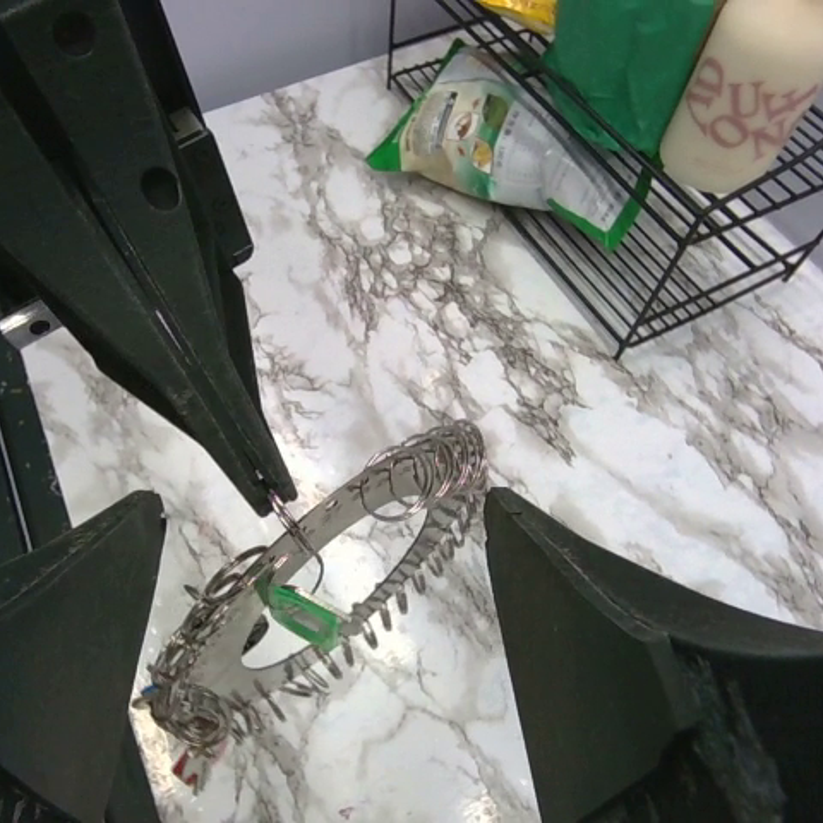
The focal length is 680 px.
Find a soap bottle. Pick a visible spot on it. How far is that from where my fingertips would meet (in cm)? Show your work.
Where the fingertips would meet: at (319, 504), depth ≈ 14.9 cm
Soap bottle: at (767, 59), depth ≈ 40.2 cm
Forward = object depth − fingertip depth = 40.2 − 14.9 = 25.3 cm
Right of the fingertips ≈ 26.0 cm
Down from the fingertips ≈ -23.5 cm
Distance = √(forward² + right² + down²) = √(25.3² + 26.0² + (-23.5)²) = 43.2 cm
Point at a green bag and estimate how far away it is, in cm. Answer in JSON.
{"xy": [626, 52], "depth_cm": 46.2}
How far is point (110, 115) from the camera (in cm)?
13.7
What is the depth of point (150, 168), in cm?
14.6
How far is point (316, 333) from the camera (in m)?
0.61
